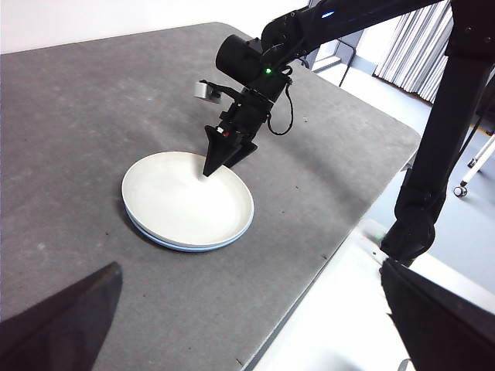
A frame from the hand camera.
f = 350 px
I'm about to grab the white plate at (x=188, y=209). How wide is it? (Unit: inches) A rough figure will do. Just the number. 8
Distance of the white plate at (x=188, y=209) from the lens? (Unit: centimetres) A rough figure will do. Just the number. 55
